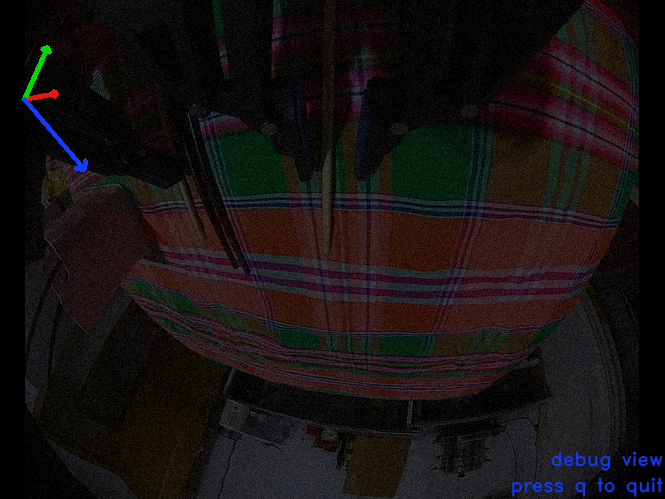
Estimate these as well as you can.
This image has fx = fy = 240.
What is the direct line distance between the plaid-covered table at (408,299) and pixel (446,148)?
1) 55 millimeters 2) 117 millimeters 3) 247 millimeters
2) 117 millimeters
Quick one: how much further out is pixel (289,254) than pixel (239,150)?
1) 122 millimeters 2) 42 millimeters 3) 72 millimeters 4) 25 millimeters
2) 42 millimeters
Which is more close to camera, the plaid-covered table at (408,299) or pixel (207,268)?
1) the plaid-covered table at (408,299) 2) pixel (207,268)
1) the plaid-covered table at (408,299)
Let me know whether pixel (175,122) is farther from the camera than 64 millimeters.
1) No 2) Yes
2) Yes
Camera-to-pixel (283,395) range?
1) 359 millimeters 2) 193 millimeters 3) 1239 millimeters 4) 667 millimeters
3) 1239 millimeters
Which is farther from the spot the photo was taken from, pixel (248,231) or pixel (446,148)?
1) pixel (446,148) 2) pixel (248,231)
2) pixel (248,231)
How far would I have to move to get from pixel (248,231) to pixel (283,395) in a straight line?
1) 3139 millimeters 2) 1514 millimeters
2) 1514 millimeters
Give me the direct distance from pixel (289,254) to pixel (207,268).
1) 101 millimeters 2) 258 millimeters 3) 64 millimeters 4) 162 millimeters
1) 101 millimeters
